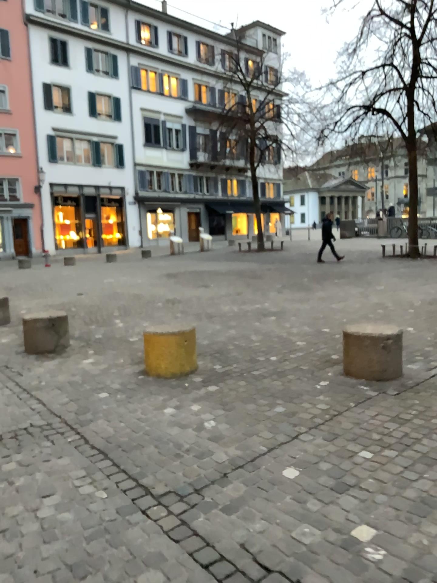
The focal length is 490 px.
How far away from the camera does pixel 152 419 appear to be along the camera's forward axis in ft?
11.5

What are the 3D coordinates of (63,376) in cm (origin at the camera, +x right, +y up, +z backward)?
(-147, -87, -467)

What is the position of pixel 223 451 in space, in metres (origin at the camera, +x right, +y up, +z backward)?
(0.03, -1.01, -2.96)

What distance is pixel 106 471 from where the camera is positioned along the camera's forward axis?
2775 mm

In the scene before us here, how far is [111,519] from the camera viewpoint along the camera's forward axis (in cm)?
231

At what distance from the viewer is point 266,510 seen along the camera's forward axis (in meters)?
2.33

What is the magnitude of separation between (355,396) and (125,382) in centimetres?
197

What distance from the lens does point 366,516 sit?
223cm

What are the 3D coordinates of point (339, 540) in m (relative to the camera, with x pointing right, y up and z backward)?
(0.52, -1.09, -2.09)

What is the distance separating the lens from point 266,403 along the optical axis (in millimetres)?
3682

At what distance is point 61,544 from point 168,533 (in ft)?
1.53

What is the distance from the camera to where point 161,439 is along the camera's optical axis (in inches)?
124

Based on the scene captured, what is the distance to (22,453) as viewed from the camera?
305cm

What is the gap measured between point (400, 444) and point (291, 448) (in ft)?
2.14

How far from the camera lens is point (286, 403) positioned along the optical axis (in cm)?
366

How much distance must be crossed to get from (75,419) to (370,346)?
241 cm
